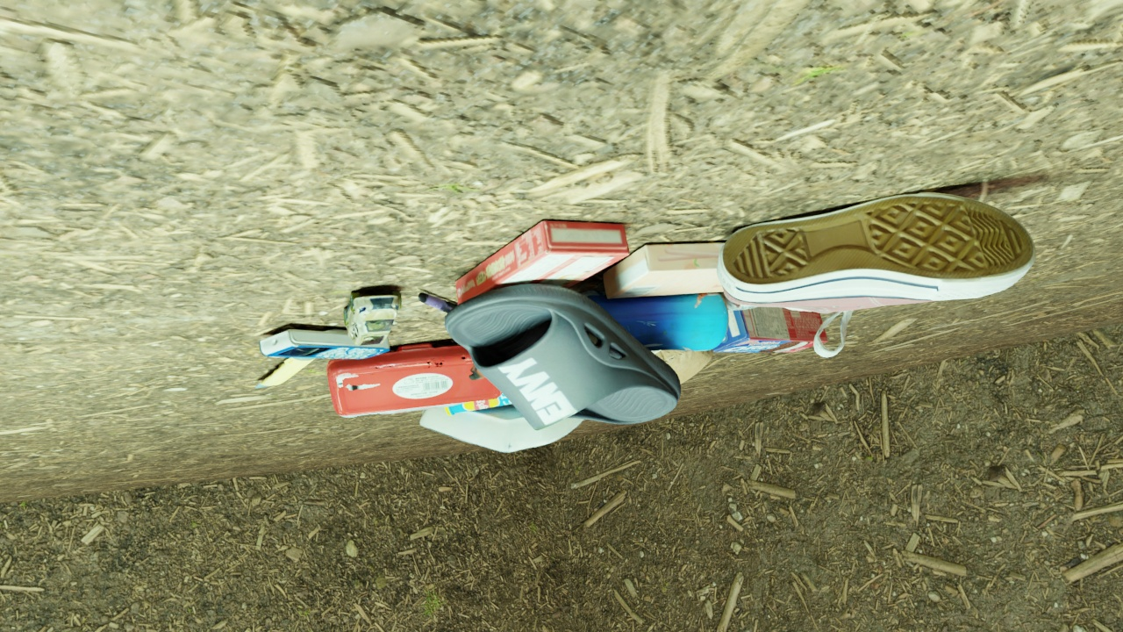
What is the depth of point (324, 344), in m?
0.783
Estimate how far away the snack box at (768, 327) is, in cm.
102.9
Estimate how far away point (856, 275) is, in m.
0.622
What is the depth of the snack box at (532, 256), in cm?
64.4
